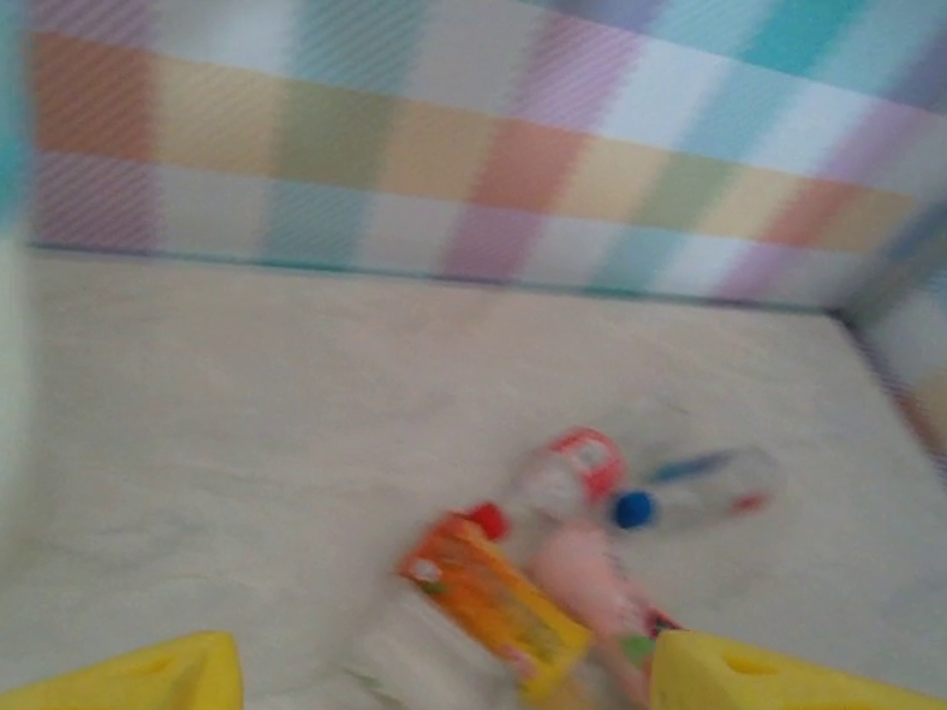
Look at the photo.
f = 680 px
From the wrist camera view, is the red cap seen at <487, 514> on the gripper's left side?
No
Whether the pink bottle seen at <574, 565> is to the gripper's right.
Yes
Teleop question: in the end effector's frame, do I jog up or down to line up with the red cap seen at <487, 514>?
Down
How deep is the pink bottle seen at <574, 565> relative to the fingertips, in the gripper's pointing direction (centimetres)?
~29.5 centimetres
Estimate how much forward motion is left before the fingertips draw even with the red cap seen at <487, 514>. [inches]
~12.7 inches
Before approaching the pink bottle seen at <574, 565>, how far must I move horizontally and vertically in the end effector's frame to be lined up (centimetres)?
Right 9.1 centimetres and down 22.0 centimetres
